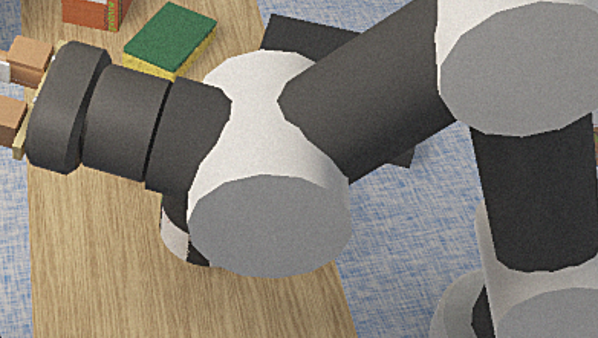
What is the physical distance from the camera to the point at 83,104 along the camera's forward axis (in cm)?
57.0

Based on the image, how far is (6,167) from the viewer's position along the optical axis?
2.918 ft

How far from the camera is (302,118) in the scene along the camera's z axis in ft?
1.855

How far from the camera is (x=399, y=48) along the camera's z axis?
552 millimetres

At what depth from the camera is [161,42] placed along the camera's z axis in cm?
100.1

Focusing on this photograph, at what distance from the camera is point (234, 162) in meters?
0.549

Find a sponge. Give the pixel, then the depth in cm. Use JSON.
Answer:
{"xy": [170, 42], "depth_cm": 100.3}

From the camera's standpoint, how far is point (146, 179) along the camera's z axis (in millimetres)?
581

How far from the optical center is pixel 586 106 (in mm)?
555

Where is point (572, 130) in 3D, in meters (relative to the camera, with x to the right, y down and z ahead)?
(0.162, -0.023, 0.602)

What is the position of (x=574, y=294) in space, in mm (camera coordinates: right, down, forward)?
(185, 85, 687)

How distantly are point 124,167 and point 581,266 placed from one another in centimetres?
32.6
